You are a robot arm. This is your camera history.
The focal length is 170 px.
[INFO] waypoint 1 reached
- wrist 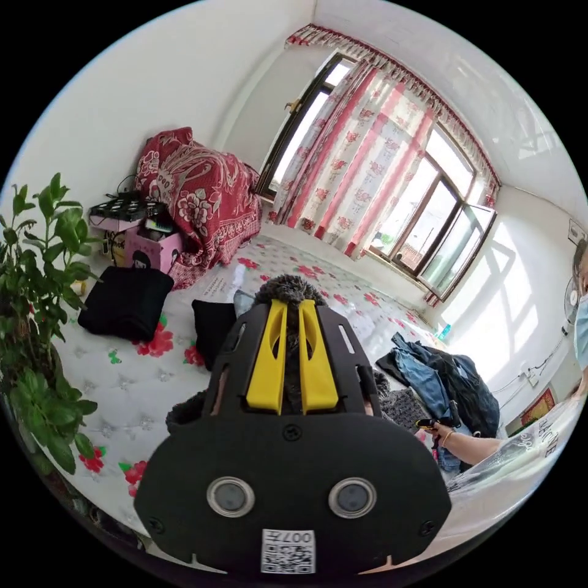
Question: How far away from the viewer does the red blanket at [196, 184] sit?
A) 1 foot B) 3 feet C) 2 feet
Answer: C

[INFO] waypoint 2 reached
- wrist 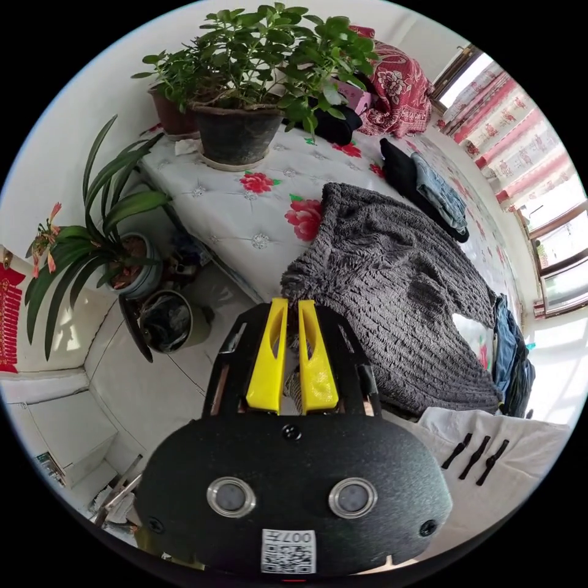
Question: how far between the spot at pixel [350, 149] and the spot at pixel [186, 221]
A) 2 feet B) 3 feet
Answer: A

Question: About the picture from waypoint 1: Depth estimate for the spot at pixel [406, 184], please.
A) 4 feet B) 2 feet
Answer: A

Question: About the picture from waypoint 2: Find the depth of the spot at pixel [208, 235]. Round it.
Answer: 1 foot

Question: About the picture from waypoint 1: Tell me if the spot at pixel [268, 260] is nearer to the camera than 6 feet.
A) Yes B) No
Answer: A

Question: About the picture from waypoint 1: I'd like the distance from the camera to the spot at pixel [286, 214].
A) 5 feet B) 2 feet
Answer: A

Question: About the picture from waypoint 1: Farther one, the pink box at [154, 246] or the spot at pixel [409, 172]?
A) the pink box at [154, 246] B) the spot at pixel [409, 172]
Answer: B

